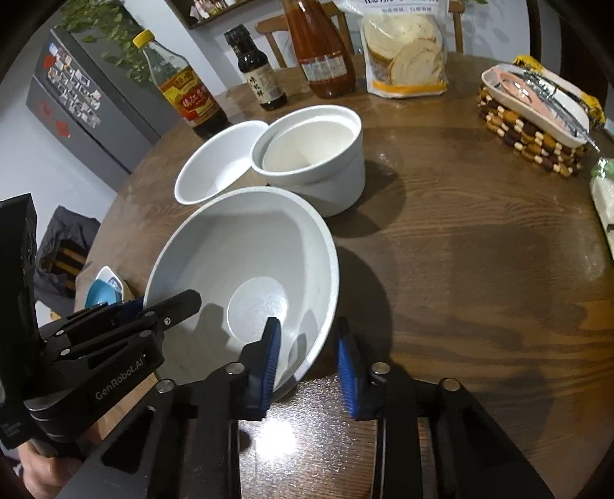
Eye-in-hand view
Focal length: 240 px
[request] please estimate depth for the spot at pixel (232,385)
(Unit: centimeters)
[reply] 6.9 cm
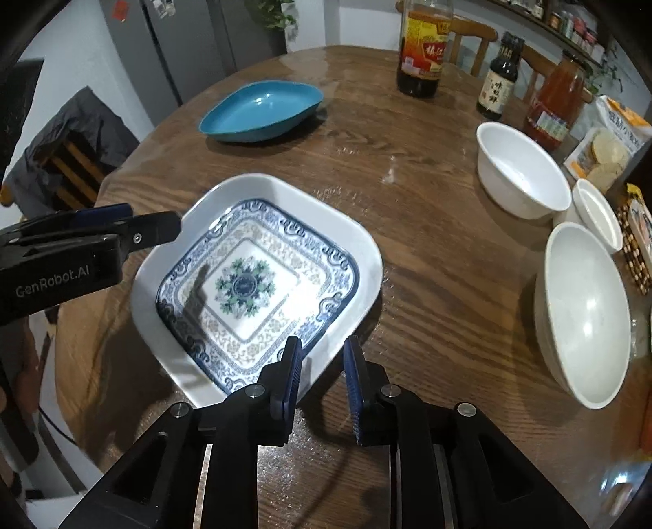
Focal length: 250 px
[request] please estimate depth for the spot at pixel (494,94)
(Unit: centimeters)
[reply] 22.2 cm
